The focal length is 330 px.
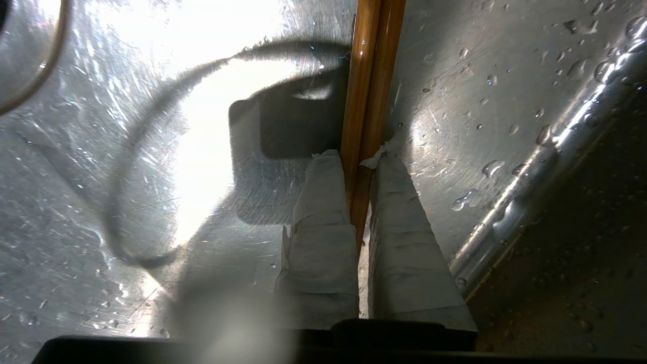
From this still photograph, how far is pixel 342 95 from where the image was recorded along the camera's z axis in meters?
0.124

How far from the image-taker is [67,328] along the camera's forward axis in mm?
163

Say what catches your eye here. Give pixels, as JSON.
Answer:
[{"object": "chopsticks", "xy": [372, 76]}]

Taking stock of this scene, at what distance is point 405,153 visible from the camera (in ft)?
0.455

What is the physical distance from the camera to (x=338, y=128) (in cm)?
13.0
